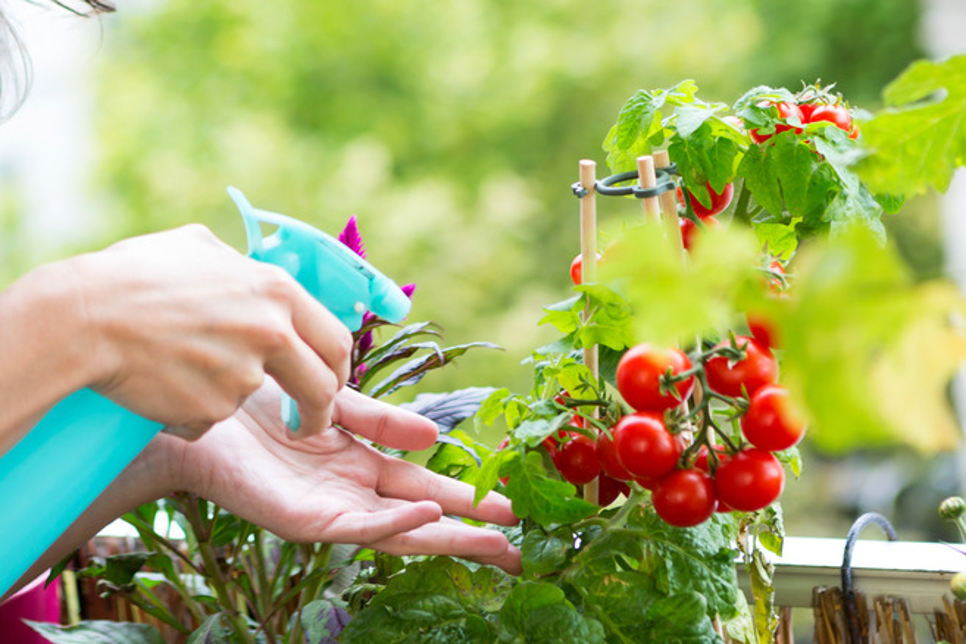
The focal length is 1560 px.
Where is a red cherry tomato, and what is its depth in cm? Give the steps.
Position in the image: (741, 369)
Edge pixels: (706, 378), (775, 360)
Apparent size = √((775 - 706)² + (378 - 360)²) = 71 px
Physical size ≈ 3.8 cm
Depth = focal length × physical size / apparent size = 1560 × 3.8 / 71 = 83.5 cm
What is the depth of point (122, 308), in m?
0.77
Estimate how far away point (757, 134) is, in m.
0.90
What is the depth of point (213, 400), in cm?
79.3
